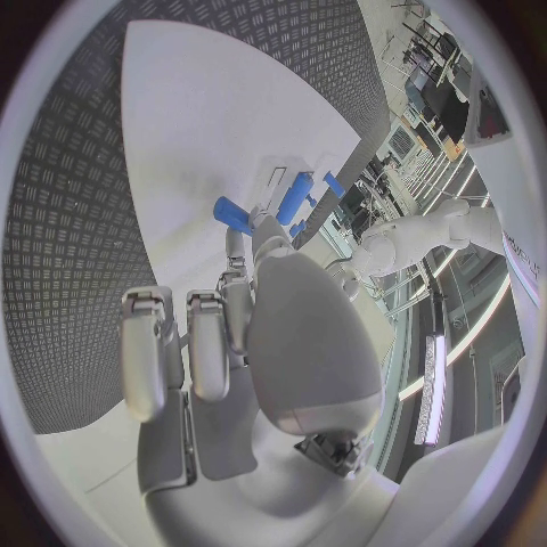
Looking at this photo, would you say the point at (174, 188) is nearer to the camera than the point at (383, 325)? yes
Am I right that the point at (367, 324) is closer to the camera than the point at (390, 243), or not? no
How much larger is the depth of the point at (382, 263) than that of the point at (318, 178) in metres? 0.075 metres
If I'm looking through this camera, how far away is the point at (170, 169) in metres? 0.072 metres
